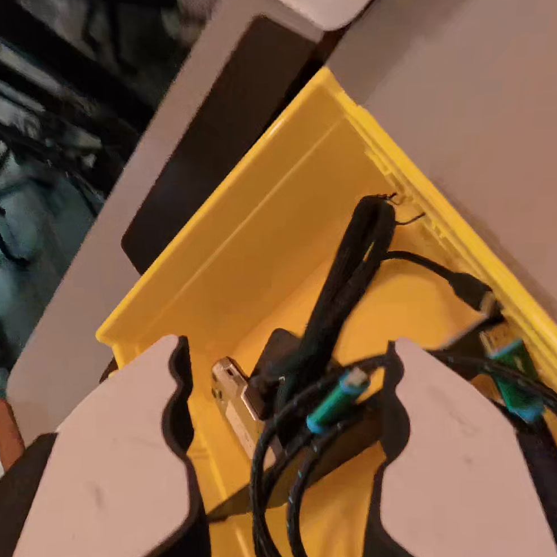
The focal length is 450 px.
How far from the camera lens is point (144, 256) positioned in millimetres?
481

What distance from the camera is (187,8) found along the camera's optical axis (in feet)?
6.24

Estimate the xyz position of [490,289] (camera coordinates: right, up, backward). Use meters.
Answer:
(0.086, -0.007, -0.185)

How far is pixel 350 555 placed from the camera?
25.4cm

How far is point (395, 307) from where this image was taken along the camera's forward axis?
0.966ft

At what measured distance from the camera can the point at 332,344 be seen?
220mm

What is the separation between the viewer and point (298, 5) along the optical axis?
1.426 feet

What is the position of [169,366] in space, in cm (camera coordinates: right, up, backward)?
(-2.6, -2.2, -10.8)

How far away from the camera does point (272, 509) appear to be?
0.922 feet

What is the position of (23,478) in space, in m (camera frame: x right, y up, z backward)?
(-0.045, -0.035, -0.075)

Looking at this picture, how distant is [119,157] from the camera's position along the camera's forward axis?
1.93 metres

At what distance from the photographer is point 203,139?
474mm
